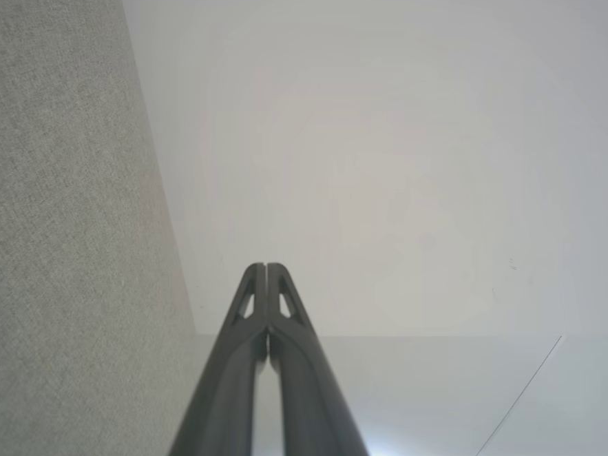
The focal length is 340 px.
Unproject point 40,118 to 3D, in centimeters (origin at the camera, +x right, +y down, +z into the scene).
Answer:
(-14.3, -5.9, 16.7)

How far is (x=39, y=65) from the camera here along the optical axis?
165mm

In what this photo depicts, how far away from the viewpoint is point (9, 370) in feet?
0.493

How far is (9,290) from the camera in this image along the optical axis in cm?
14.9

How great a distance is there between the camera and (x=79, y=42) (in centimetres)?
20.5

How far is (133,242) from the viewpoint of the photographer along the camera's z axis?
0.283m

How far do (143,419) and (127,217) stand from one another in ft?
0.633

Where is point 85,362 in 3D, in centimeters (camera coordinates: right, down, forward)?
(-14.4, 8.9, 21.1)

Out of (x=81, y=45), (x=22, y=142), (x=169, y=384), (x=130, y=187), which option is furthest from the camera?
(x=169, y=384)

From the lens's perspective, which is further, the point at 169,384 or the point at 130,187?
the point at 169,384

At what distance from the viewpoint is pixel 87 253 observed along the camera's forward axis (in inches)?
8.33

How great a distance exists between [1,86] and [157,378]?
0.301 m

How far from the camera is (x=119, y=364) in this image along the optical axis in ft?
0.840

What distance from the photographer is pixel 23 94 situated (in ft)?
0.506

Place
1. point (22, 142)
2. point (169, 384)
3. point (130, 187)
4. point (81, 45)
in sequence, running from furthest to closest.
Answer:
point (169, 384)
point (130, 187)
point (81, 45)
point (22, 142)

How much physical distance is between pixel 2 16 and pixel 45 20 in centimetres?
3.5

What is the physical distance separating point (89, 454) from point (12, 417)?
0.296ft

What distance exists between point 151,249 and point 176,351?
16.9cm

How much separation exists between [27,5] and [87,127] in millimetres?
76

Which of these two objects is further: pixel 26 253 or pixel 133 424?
pixel 133 424

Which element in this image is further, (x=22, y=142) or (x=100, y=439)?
(x=100, y=439)

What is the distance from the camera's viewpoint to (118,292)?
0.254 m

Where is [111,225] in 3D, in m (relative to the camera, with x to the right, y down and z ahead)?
(-0.146, -0.002, 0.245)
